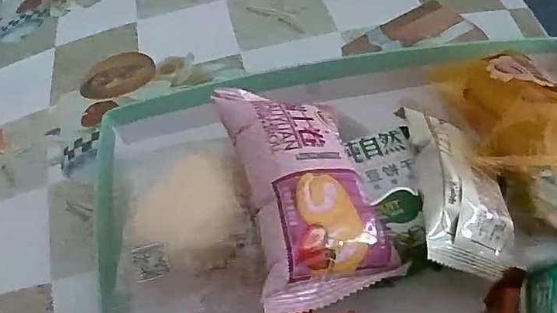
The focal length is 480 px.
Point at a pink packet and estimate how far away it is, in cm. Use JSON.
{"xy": [327, 246], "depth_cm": 17.5}
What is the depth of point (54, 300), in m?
0.229
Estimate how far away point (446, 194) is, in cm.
19.1
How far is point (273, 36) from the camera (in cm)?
29.8
